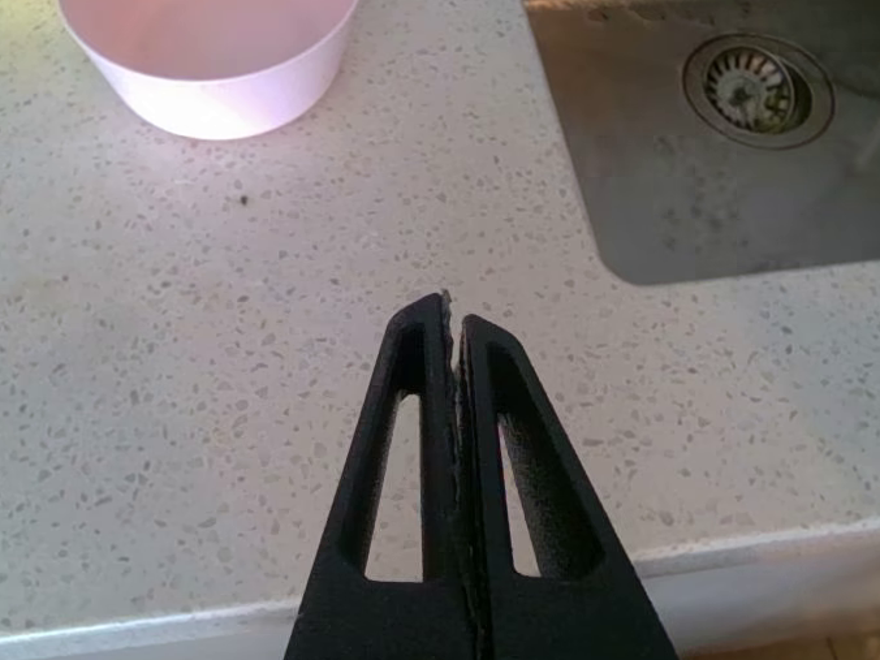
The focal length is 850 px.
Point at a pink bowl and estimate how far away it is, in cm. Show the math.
Location: (212, 9)
Endpoints: (60, 13), (354, 13)
Apparent size = 354 − 60 = 294 px
Actual size ≈ 11.5 cm
Depth = focal length × actual size ÷ apparent size = 850 × 11.5 ÷ 294 = 33.2 cm
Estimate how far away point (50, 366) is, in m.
0.306
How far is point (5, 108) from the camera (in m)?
0.355
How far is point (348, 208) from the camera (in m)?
0.330
